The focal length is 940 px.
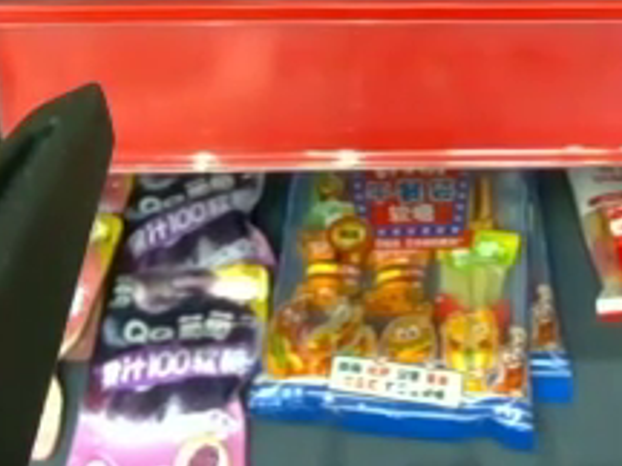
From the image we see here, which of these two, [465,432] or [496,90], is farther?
[465,432]

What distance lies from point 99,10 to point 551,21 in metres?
0.097

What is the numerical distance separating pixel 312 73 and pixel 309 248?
1.233 feet

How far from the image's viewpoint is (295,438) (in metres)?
0.545

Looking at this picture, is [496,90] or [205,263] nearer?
[496,90]

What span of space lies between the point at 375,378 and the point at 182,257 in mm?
153

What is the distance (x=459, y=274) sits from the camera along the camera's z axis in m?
0.559

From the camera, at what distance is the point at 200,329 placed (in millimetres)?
578

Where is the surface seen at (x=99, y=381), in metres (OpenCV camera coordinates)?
(-0.122, 0.086, 0.574)

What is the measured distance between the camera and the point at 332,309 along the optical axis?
1.829 feet

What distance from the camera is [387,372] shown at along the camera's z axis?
1.753 feet

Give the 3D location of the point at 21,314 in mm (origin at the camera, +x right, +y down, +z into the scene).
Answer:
(-28, 8, 97)

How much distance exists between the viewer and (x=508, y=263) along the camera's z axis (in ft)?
1.851

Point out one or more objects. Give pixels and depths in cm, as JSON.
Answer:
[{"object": "red shelf edge strip", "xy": [499, 76], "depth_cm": 20.3}]

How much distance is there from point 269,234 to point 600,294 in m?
0.212

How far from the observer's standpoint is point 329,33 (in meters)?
0.201

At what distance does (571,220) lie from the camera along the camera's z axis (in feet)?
1.996
